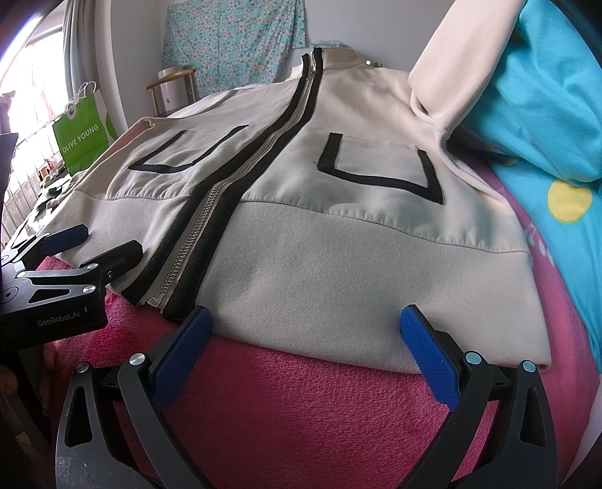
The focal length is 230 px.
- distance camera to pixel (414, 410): 7.7 centimeters
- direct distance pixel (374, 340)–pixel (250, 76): 187.3 centimeters
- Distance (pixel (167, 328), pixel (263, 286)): 5.9 centimeters
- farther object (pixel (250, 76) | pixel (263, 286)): Pixel (250, 76)
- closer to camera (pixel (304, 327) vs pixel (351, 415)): Pixel (351, 415)
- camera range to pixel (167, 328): 10.3 centimeters
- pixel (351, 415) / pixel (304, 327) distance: 4.8 centimeters
